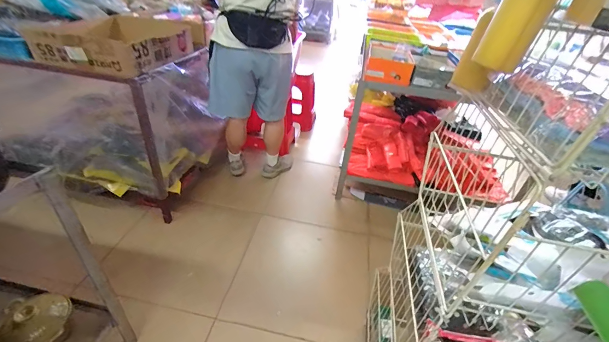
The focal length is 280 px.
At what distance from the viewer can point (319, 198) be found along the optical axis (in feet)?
5.935

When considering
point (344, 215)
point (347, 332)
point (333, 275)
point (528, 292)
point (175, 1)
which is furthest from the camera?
point (175, 1)

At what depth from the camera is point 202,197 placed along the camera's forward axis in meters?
1.782

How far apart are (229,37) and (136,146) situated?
689mm

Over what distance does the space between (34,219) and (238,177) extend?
103.6cm

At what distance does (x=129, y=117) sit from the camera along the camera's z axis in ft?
6.227

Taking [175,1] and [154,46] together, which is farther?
[175,1]

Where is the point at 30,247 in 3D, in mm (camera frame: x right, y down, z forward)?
(-1392, 389, 1433)

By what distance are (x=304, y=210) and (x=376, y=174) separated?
20.17 inches

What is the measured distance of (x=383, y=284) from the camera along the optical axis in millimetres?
1007

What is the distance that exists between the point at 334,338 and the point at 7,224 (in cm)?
163.2

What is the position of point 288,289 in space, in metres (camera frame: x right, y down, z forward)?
(-0.077, 0.558, 1.326)

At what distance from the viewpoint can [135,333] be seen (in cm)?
100.5

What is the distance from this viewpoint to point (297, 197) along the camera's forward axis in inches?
72.65

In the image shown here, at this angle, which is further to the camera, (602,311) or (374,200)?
(374,200)

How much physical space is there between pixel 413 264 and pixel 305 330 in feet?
1.933

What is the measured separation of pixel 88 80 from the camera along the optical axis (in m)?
1.906

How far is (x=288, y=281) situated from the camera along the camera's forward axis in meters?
1.354

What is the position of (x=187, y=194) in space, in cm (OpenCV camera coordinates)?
(-71.9, 14.3, 173.8)

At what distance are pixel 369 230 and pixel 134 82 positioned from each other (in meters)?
1.381

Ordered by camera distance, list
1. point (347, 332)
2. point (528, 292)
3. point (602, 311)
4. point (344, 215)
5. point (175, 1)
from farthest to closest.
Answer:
point (175, 1)
point (344, 215)
point (347, 332)
point (528, 292)
point (602, 311)

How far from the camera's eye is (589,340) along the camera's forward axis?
427 mm
